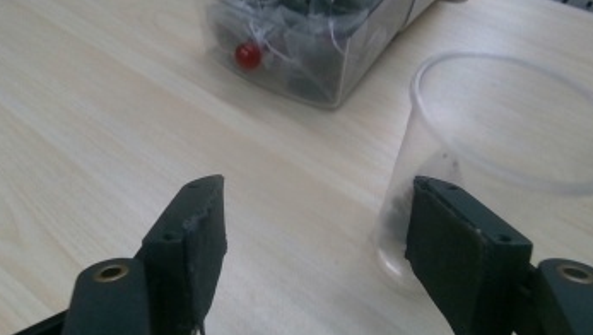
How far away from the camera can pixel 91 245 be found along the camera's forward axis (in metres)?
0.179

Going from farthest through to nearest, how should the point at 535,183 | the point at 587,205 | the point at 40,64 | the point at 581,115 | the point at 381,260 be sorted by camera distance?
the point at 40,64, the point at 587,205, the point at 381,260, the point at 581,115, the point at 535,183

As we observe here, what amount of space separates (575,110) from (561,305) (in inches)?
4.50

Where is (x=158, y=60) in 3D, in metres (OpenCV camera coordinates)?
(-0.106, -0.081, 0.281)

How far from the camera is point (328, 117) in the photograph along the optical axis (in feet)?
0.851

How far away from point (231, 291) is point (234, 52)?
14.8 cm

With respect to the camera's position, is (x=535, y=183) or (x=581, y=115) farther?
(x=581, y=115)

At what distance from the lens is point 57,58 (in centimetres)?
27.0

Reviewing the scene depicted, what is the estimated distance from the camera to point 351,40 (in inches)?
8.61

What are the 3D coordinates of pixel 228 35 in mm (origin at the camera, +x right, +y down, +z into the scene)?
(-46, -89, 251)

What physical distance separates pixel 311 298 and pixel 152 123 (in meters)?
0.148

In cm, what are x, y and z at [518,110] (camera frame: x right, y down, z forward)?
(9.0, -2.3, 15.4)

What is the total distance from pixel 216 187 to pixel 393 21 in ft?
0.778

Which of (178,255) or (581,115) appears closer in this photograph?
(178,255)

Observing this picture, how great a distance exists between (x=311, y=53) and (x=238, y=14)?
0.231 feet

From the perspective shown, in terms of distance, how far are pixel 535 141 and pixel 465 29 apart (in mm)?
257

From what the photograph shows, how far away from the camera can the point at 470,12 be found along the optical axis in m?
0.396

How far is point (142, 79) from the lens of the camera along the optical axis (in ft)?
0.869

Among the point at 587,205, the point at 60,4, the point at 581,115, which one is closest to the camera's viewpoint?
the point at 581,115

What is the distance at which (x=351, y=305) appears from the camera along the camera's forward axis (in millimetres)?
175

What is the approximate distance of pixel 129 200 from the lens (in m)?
0.198

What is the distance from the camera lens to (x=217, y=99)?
0.848 ft

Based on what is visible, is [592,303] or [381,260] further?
[381,260]
